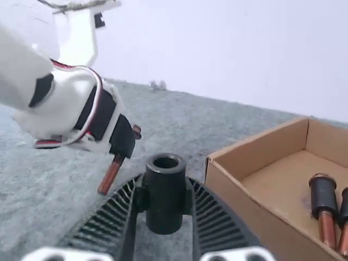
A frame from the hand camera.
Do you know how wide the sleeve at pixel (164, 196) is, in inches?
0.7in

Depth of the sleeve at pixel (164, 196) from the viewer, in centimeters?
10.8cm

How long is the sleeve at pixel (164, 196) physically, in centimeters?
3.8cm

